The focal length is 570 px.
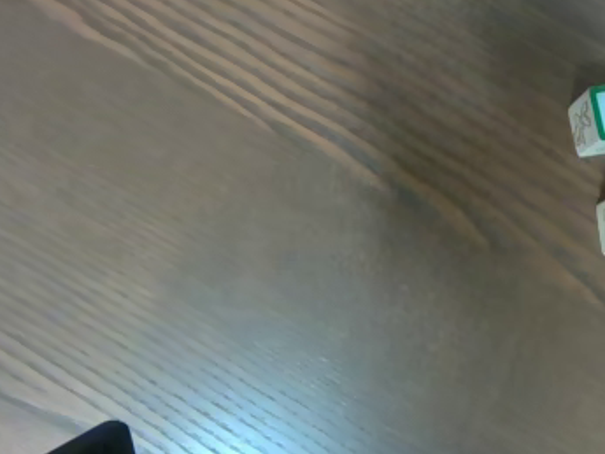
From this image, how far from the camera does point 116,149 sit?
0.336m

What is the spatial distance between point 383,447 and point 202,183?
6.89 inches

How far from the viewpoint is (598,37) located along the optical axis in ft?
1.052

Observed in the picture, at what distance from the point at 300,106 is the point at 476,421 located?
0.201 meters

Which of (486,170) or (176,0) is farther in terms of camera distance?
(176,0)

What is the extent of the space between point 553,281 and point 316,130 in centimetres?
15.8

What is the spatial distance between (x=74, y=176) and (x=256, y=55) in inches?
4.77

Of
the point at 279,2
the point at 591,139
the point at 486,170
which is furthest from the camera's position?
the point at 279,2

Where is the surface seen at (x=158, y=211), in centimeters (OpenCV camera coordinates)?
(-7.7, -0.8, 32.8)

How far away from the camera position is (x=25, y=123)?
0.343 meters

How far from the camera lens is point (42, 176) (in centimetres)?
33.7

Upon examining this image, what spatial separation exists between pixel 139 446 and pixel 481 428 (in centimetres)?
18.2

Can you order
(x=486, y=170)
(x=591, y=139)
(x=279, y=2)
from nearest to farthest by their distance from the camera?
(x=591, y=139), (x=486, y=170), (x=279, y=2)

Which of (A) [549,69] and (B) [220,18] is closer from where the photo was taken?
(A) [549,69]

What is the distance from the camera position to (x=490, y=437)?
0.957 feet

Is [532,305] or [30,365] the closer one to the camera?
[532,305]

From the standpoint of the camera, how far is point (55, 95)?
344 millimetres

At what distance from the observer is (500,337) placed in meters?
0.299

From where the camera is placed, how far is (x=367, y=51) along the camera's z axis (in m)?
0.332

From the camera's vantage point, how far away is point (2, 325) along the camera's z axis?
0.326 metres

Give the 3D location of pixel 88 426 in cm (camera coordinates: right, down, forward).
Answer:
(-11.1, 10.6, 31.4)

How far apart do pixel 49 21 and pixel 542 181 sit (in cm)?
29.4

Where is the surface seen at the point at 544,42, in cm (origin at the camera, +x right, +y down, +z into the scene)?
(14.3, -10.9, 32.3)
